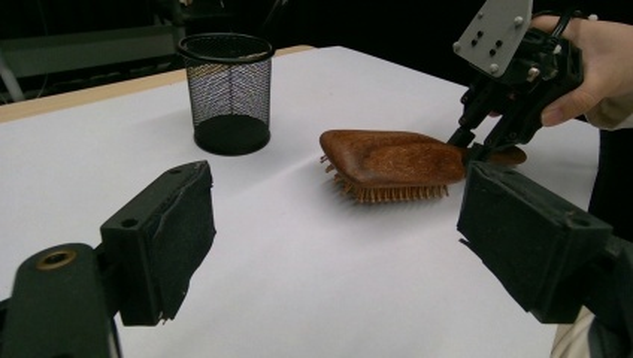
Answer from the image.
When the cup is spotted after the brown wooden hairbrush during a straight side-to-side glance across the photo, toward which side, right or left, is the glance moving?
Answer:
left
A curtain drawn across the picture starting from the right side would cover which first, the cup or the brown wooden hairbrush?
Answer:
the brown wooden hairbrush
